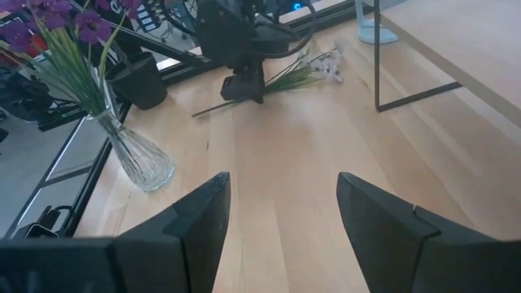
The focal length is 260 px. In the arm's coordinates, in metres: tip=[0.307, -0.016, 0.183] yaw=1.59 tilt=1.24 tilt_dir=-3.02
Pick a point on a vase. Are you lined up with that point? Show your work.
Vase: at (147, 165)
Where the gripper would land if lowered vertically: below the picture
Offset right in the picture ≈ -0.257 m
Offset up in the picture ≈ 0.236 m
Picture right, in the arm's axes = (cos(yaw), sin(yaw)) = (cos(1.59), sin(1.59)) = (-0.019, 1.000)
Picture up, in the arm's axes = (-sin(yaw), cos(yaw)) = (-1.000, -0.019)
Move = offset right × picture right + offset up × picture up = -0.257 × (-0.019, 1.000) + 0.236 × (-1.000, -0.019) = (-0.231, -0.261) m
New position = tip + move = (0.307, -0.016) + (-0.231, -0.261) = (0.076, -0.277) m
Length of the move = √((-0.231)² + (-0.261)²) = 0.349 m
Lined up (within 0.02 m)? 0.349 ≥ 0.02, so no
